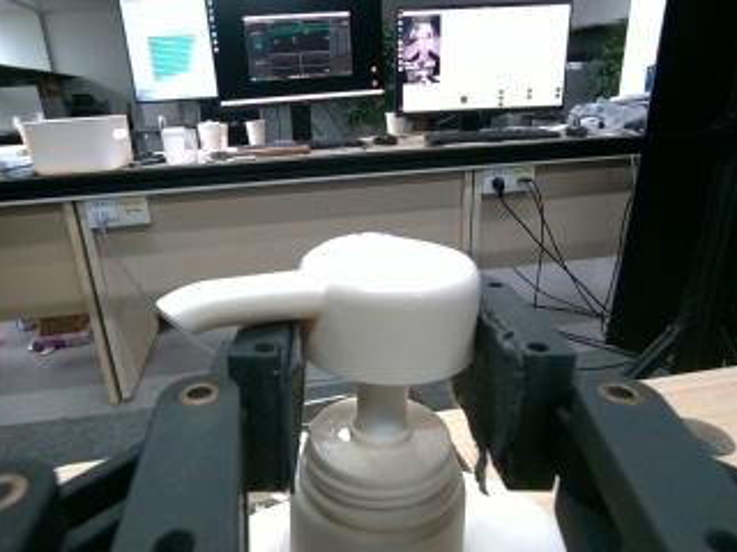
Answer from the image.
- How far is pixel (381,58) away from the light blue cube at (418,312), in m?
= Not visible.
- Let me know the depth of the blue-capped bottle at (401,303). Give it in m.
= Not in the image.
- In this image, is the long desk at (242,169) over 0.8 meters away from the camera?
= Yep.
